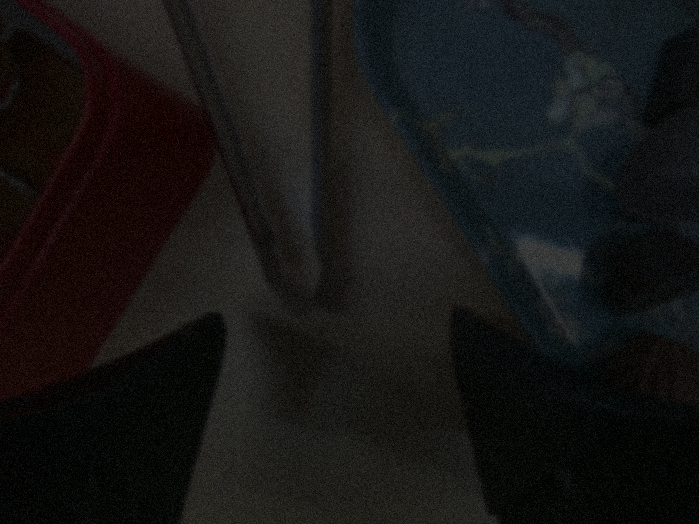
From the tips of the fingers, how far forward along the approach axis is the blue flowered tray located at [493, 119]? 4.7 cm from the fingertips.
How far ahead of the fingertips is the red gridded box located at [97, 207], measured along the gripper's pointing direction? It's 1.2 cm.
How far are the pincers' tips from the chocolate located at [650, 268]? 9.4 cm from the fingertips.
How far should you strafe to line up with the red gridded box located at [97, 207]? It's 6.9 cm left.
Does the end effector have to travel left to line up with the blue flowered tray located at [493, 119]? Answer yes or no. no
